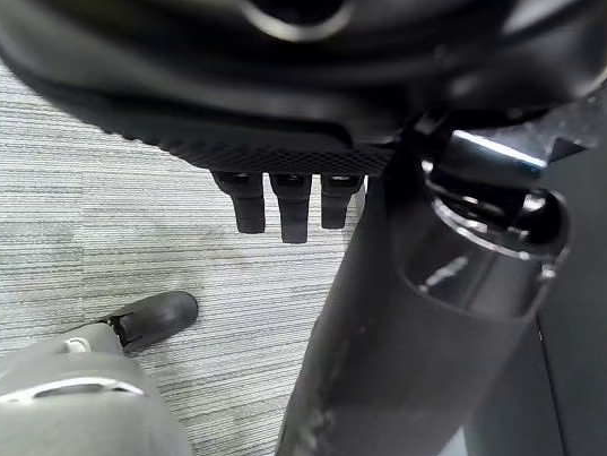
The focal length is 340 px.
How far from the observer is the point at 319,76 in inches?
2.01

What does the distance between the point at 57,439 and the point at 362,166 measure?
106mm

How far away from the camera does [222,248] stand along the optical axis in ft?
2.047

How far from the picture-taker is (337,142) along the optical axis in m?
0.065

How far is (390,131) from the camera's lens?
2.38 inches

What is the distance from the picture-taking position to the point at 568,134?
0.059 metres

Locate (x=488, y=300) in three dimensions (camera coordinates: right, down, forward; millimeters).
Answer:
(33, 13, 58)

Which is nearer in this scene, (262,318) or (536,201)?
(536,201)

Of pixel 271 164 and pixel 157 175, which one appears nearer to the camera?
pixel 271 164

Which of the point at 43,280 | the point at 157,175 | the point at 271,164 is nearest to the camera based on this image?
the point at 271,164

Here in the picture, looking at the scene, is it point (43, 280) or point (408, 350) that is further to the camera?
point (43, 280)

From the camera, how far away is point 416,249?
0.061m

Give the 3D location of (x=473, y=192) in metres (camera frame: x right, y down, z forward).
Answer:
(0.031, -0.006, 0.061)

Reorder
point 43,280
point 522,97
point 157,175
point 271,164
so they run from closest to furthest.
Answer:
point 522,97 < point 271,164 < point 43,280 < point 157,175

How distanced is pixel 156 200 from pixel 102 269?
0.135 m

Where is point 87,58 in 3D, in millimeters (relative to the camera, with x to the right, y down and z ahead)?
(-29, -23, 50)

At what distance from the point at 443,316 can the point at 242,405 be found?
613 mm

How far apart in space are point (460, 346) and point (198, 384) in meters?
0.594

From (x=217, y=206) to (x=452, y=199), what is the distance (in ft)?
1.975

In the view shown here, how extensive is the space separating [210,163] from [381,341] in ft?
0.178

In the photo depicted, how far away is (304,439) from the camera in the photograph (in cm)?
9.1

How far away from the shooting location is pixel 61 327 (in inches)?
20.70

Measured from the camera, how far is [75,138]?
0.579m
